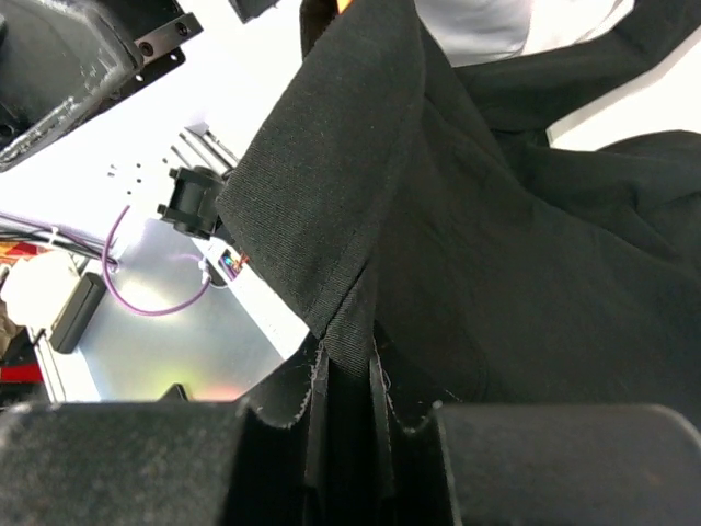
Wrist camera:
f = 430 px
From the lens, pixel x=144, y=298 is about 76.1cm away.
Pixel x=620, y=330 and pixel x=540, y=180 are 15.5cm apart.
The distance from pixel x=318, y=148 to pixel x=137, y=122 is 79.1cm.
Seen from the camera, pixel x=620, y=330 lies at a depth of 33.5cm.
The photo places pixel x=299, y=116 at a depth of 11.8cm.
